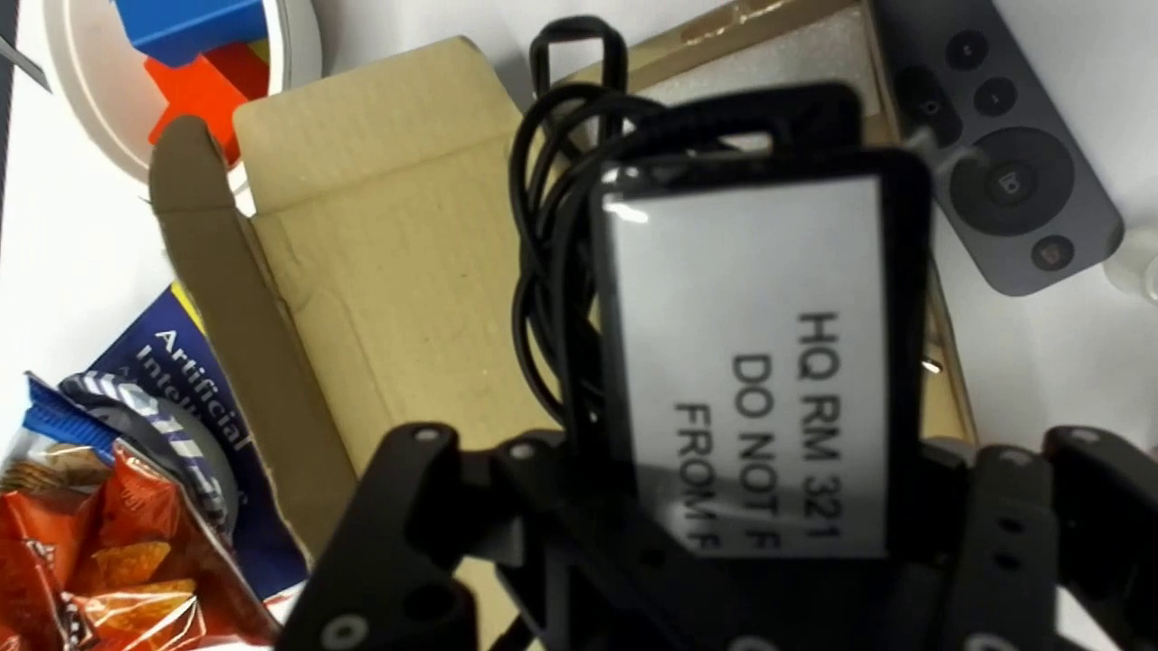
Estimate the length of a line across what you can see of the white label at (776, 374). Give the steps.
Physical size ≈ 4.2 cm
Edges: (626, 387), (885, 365)
Size in pixels = √((885 - 626)² + (387 - 365)²) = 260 px
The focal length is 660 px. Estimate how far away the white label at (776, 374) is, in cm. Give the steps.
Distance from the camera = focal length × physical size / size in pixels = 660 × 4.2 / 260 = 10.7 cm
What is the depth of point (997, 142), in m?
0.24
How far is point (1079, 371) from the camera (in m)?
0.26
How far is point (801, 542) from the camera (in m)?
0.12
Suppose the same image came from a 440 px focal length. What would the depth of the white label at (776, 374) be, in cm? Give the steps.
Distance from the camera = focal length × physical size / size in pixels = 440 × 4.2 / 260 = 7.1 cm
